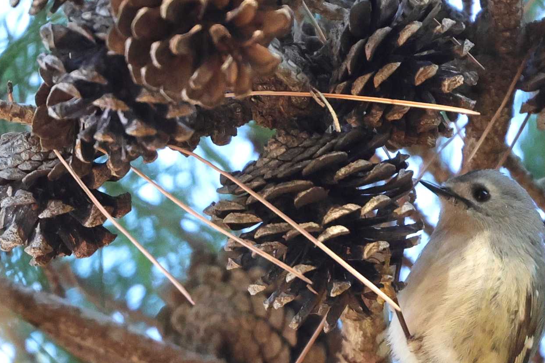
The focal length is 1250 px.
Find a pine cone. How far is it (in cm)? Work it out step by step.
Pixel: (327, 213)
Opposite edges: (250, 287), (403, 154)
Apparent span = sqrt((403 - 250)**2 + (287 - 154)**2) = 203 px
Real span ~ 4.2 cm
Depth = focal length * real span / apparent span = 1250 * 4.2 / 203 = 25.9 cm
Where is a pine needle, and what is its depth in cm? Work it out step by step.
Pixel: (361, 98)
Opposite edges: (228, 92), (478, 112)
Apparent span = sqrt((478 - 228)**2 + (112 - 92)**2) = 251 px
Real span ~ 5.2 cm
Depth = focal length * real span / apparent span = 1250 * 5.2 / 251 = 25.9 cm
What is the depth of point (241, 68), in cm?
21.3
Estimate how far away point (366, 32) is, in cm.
26.1
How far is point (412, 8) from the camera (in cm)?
26.5
